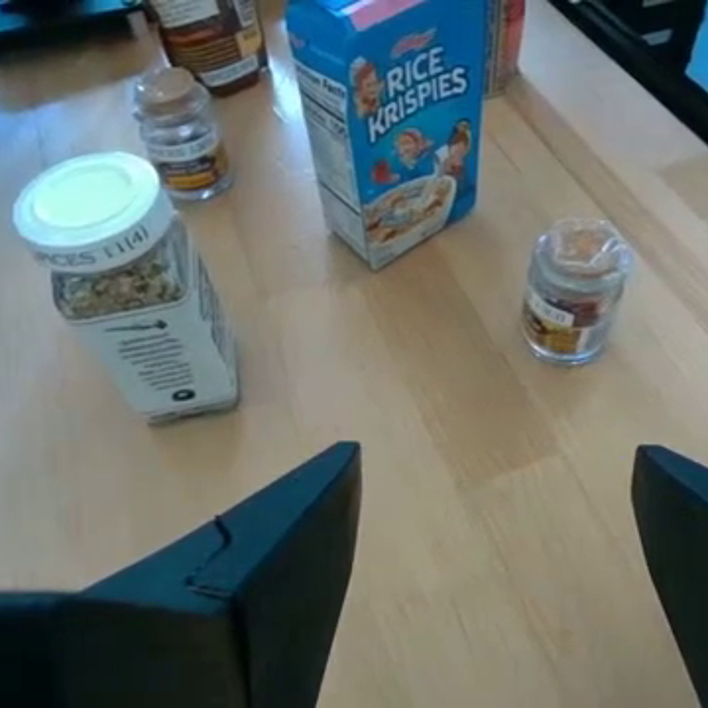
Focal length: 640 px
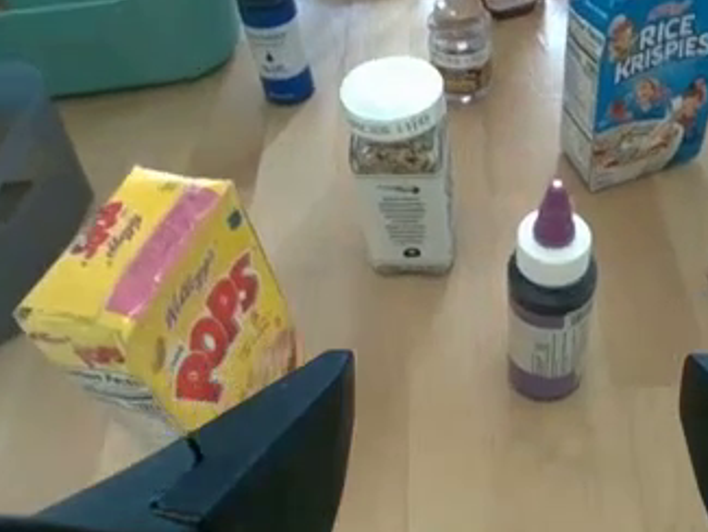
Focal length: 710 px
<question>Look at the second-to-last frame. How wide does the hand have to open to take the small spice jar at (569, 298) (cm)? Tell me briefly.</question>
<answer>Close to 3.9 centimeters.</answer>
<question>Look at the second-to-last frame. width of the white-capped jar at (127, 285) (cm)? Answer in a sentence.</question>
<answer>That'd be about 4.8 centimeters.</answer>
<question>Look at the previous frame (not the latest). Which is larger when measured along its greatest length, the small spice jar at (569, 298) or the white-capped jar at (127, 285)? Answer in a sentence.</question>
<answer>It's the white-capped jar.</answer>
